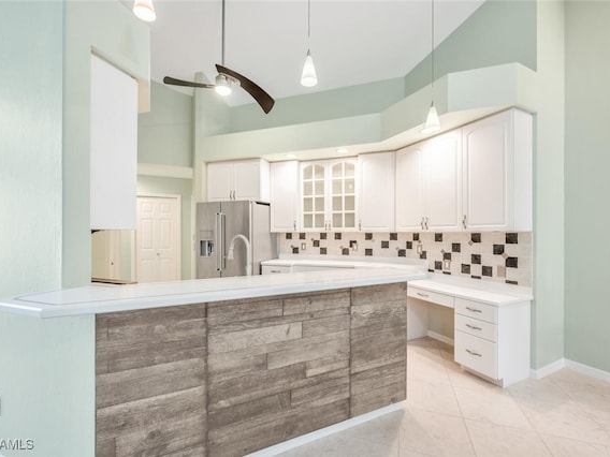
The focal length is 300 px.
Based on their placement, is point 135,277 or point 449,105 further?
point 135,277

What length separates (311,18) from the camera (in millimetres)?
3354

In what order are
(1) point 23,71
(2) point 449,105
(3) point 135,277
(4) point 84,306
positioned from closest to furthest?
(4) point 84,306 → (1) point 23,71 → (2) point 449,105 → (3) point 135,277

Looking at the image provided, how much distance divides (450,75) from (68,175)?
2.94 m

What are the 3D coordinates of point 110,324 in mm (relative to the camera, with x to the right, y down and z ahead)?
(-883, 435, 1348)

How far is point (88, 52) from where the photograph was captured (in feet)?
5.57

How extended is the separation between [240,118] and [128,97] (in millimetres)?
3385

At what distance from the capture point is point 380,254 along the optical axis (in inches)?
170

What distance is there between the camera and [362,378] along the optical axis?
204 centimetres

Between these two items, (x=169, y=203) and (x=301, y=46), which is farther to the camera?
(x=169, y=203)

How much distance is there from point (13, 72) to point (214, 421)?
7.35 feet

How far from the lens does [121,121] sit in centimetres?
196

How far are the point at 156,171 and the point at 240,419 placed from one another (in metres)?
4.54

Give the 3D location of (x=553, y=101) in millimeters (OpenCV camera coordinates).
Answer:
(2372, -1215, 2876)

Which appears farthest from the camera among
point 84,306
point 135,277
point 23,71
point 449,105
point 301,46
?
point 135,277

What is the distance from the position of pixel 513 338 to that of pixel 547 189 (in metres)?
1.42

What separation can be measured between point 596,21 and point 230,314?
4.02 meters

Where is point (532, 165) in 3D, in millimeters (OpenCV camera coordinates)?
(2065, -572, 2738)

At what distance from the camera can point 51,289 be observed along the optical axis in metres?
1.57

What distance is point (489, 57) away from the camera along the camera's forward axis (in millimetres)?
3159

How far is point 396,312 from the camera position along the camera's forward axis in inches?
86.4

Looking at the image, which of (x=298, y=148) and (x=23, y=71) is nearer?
(x=23, y=71)

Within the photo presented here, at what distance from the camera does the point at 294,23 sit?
346 centimetres
